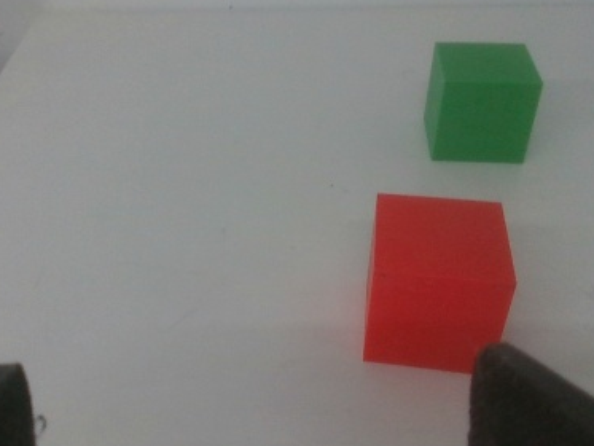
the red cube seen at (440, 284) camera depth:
27 cm.
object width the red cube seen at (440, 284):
5 cm.
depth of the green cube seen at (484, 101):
39 cm.
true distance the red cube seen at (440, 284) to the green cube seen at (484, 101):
16 cm.
